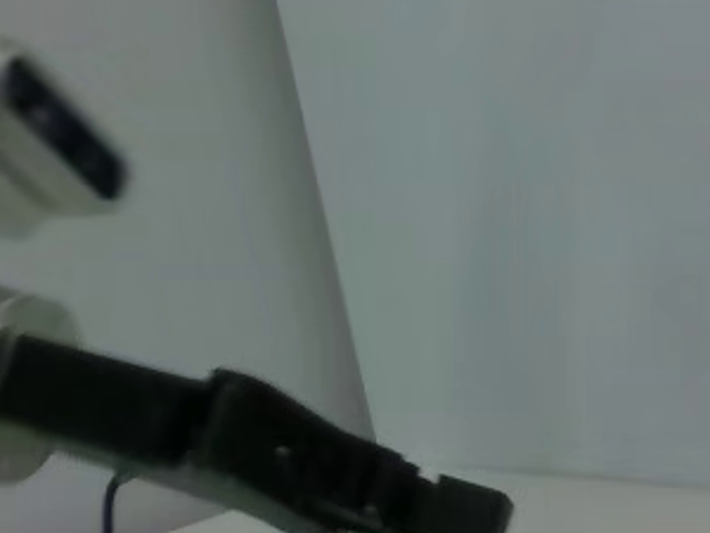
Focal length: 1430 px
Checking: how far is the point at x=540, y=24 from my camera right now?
Roughly 77.3 centimetres.

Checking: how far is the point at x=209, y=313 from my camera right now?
Roughly 95.0 centimetres.

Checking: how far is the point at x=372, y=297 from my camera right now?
Roughly 97.0 centimetres.

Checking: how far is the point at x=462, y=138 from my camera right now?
Roughly 85.2 centimetres.

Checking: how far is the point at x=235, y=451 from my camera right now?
Roughly 35.6 centimetres.

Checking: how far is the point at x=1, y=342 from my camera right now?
Roughly 37.7 centimetres.

